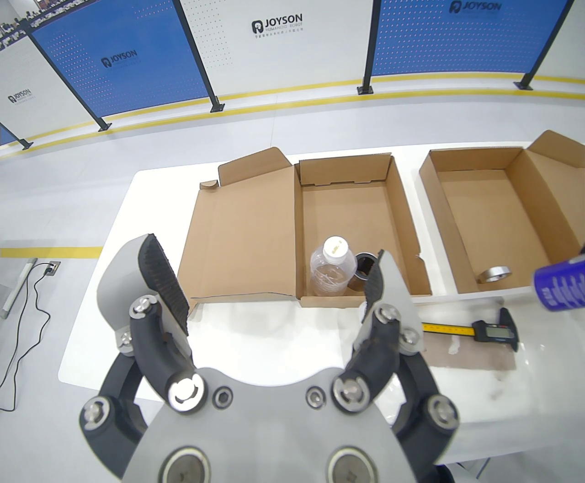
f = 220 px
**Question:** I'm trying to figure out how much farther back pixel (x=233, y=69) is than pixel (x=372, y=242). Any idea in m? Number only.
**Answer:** 1.52

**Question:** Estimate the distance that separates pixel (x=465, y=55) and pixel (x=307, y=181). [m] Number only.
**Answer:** 2.44

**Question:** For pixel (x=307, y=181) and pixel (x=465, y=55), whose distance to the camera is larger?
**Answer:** pixel (x=465, y=55)

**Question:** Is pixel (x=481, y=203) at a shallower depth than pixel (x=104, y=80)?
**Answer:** yes

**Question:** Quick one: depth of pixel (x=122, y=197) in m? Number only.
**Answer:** 1.80

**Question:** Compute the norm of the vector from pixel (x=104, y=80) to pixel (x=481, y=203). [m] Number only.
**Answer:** 3.14

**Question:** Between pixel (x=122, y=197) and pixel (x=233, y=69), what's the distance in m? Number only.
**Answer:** 1.54

